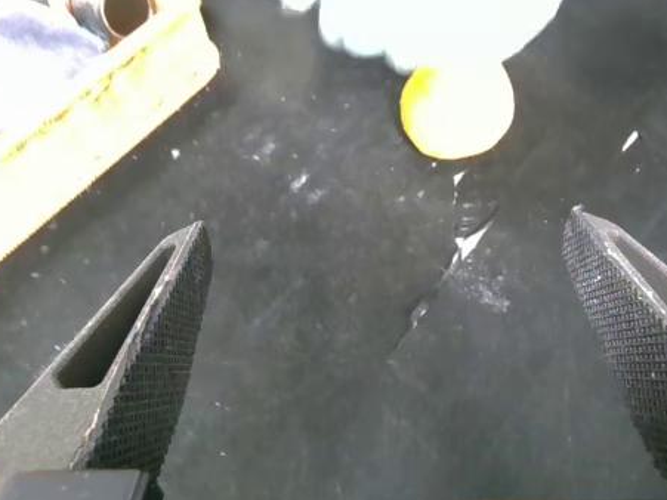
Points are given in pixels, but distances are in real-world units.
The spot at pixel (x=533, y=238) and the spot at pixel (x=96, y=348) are 0.280 m apart.
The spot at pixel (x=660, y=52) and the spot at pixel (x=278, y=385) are 0.378 m apart.
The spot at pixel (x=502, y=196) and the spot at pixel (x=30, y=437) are 0.300 m apart.
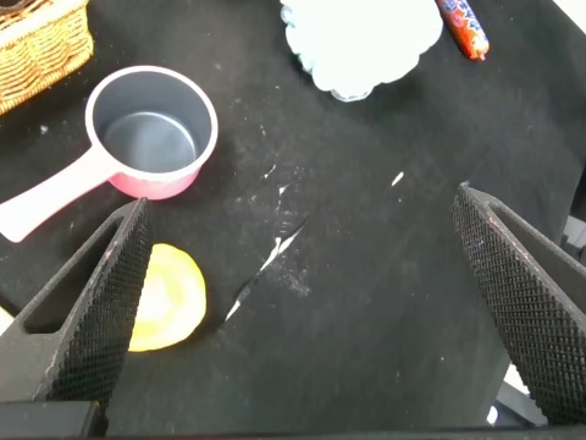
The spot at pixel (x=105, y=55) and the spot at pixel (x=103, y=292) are 0.310 m apart.
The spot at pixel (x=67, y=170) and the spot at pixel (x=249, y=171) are 0.150 m apart.
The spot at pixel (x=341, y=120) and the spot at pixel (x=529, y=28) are 0.399 m apart.
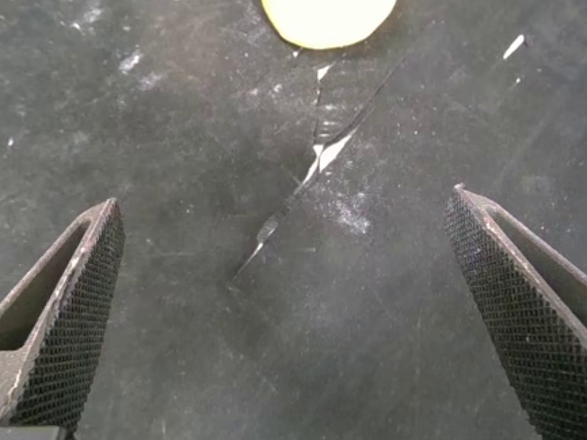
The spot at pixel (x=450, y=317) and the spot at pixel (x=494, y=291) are 0.148 m apart.
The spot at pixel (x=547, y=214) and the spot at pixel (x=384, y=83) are 0.122 m apart.
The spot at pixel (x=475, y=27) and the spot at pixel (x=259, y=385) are 0.251 m apart.
